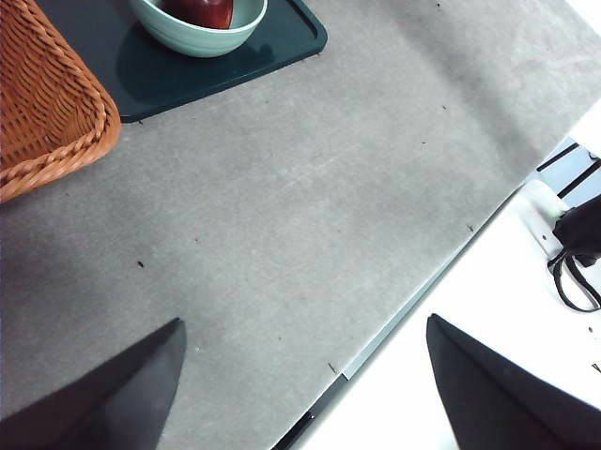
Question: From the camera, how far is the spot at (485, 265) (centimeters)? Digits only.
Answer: 42.4

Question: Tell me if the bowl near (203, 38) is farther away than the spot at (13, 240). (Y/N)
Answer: Y

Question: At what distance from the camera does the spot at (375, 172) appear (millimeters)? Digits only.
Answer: 424

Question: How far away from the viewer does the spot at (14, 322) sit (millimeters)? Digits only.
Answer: 257

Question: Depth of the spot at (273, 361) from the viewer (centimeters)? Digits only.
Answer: 30.7

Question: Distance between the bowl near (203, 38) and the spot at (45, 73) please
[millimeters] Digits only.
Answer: 118

